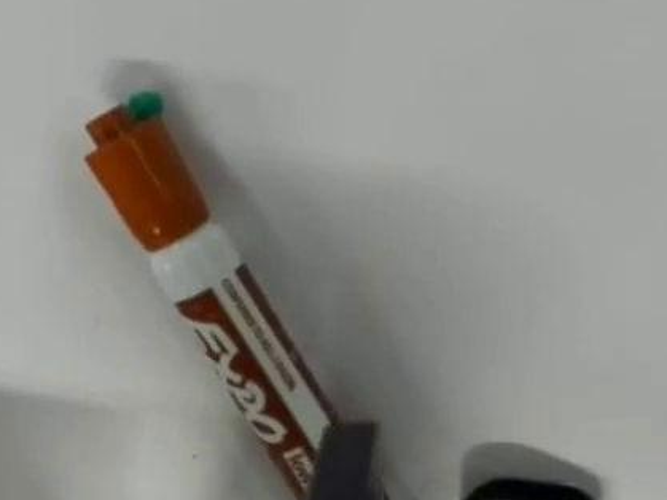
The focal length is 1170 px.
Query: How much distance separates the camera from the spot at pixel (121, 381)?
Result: 0.279 m
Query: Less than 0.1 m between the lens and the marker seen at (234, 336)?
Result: no
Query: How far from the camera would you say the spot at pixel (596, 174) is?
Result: 0.243 m
